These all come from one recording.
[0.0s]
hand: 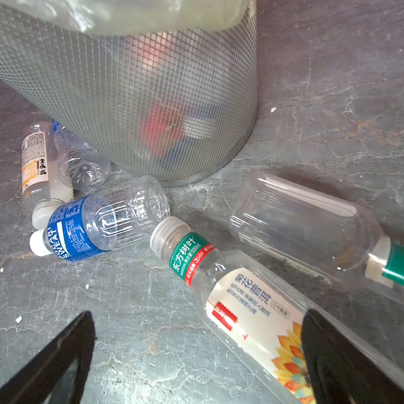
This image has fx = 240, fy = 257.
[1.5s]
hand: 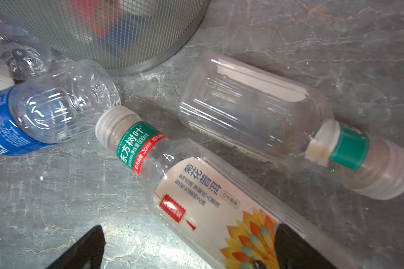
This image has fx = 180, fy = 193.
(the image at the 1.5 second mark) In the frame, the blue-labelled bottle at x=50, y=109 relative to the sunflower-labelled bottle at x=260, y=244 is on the left.
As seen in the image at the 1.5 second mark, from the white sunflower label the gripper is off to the left.
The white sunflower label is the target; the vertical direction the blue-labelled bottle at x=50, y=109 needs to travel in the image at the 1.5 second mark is down.
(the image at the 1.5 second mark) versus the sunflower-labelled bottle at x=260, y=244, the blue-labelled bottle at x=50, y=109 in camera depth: farther
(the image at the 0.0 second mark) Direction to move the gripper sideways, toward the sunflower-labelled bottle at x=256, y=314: right.
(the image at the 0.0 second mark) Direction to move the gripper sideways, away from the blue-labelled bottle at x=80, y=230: right.
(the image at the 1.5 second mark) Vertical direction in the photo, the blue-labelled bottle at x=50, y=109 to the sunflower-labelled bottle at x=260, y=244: down.
